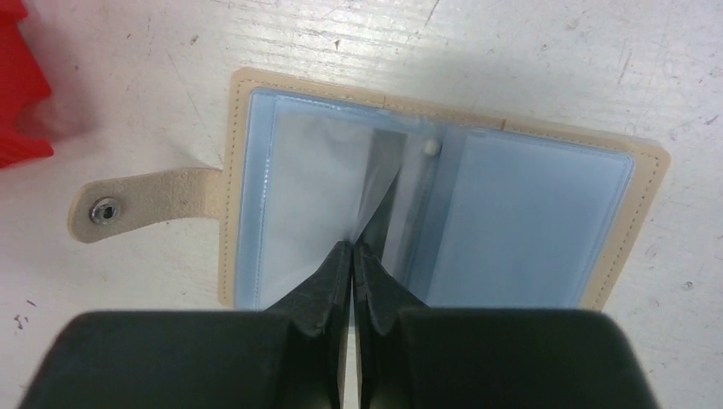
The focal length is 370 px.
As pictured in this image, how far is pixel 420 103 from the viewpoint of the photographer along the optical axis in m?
0.14

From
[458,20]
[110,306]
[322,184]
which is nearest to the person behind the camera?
[458,20]

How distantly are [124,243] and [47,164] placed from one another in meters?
0.05

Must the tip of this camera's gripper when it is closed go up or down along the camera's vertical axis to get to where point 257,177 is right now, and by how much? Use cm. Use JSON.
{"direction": "up", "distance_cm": 2.9}

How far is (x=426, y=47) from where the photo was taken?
0.13 meters

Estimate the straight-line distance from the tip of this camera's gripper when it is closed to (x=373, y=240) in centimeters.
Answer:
1.0

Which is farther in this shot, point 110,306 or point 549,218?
point 110,306

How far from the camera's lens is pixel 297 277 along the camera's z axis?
16.1cm

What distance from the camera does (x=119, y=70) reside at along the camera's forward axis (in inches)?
5.71

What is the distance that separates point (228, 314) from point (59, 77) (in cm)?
17.1

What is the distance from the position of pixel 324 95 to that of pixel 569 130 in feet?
0.30

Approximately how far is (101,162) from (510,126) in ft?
0.55

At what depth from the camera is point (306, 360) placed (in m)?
0.05

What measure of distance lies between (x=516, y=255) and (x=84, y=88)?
186 mm

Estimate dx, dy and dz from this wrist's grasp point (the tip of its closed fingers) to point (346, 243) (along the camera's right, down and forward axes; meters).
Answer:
(-0.002, -0.003, -0.009)

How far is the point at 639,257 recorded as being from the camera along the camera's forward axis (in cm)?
14.4

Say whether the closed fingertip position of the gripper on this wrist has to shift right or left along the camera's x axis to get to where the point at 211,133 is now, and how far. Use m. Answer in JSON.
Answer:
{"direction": "left", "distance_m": 0.056}

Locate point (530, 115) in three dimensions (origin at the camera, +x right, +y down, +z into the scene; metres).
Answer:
(0.062, -0.032, 0.133)

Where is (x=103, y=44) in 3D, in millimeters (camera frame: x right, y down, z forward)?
(-100, -62, 143)

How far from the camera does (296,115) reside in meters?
0.14

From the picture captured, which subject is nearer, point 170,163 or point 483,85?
point 483,85

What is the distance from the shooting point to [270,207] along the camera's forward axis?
0.15m

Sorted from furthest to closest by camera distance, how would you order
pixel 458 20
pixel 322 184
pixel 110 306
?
pixel 110 306
pixel 322 184
pixel 458 20

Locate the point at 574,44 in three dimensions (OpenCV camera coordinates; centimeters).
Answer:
(7.3, -5.4, 12.5)

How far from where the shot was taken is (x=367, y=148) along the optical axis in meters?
0.14

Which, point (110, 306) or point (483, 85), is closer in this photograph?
point (483, 85)

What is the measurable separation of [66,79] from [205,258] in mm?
92
